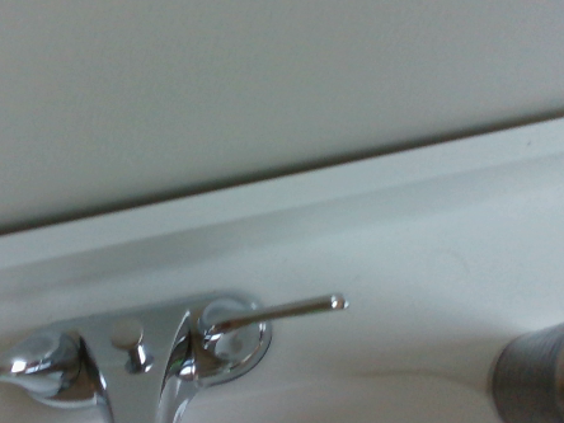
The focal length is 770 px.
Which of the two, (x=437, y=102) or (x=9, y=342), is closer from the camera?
(x=437, y=102)

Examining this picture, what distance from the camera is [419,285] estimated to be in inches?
17.62

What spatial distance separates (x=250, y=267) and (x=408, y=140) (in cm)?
11.7

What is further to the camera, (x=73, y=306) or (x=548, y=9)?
(x=73, y=306)

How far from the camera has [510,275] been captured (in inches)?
17.63

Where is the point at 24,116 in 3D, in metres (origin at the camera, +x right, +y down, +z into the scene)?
(-0.108, -0.040, 0.318)

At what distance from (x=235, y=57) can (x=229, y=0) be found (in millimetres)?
33

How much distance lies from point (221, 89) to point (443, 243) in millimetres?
190

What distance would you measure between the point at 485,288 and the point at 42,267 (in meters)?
0.25

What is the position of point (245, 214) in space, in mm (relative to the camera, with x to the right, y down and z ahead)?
(-19, 1, 399)

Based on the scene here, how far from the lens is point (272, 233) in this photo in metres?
0.44

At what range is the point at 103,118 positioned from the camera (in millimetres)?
331

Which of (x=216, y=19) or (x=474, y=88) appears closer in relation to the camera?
(x=216, y=19)

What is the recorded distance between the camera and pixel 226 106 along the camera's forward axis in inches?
13.22

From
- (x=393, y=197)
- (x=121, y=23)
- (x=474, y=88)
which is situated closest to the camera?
(x=121, y=23)

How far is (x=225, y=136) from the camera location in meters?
0.36

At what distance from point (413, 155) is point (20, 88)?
0.20 m

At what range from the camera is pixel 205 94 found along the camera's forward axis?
0.32 meters

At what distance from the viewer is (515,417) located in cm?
39.6

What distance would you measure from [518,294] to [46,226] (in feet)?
0.88

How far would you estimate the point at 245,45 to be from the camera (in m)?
0.30

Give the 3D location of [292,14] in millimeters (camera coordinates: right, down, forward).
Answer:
(4, -73, 286)

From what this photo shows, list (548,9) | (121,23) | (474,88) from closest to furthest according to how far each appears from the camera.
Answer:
(121,23) → (548,9) → (474,88)
